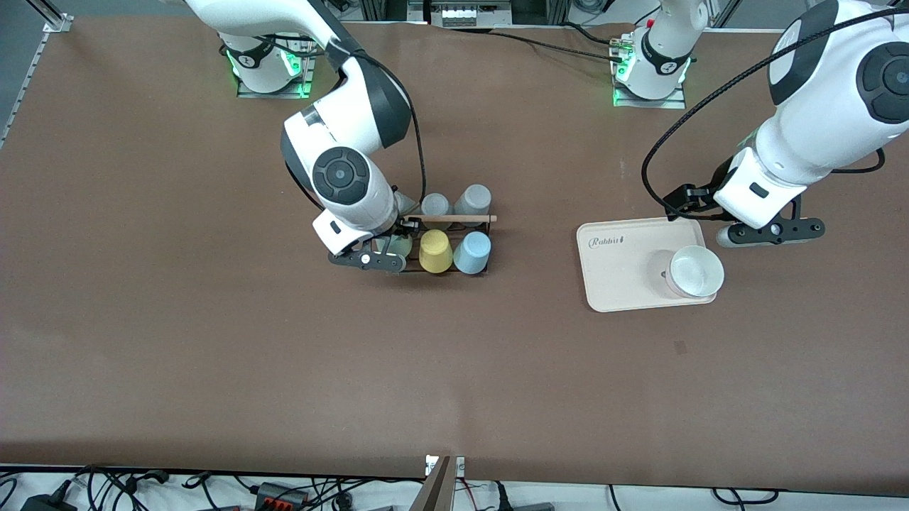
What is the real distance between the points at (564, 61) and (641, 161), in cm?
36.7
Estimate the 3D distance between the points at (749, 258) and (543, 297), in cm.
51.1
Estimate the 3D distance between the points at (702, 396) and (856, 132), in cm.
75.1
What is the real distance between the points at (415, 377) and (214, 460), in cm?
45.0
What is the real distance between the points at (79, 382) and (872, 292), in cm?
182.4
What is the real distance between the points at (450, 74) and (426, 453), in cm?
96.9
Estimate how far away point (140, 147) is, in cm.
122.0
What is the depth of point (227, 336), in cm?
105.8
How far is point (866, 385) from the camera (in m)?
1.02
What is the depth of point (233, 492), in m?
0.96
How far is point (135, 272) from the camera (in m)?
1.11
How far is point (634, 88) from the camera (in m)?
1.26
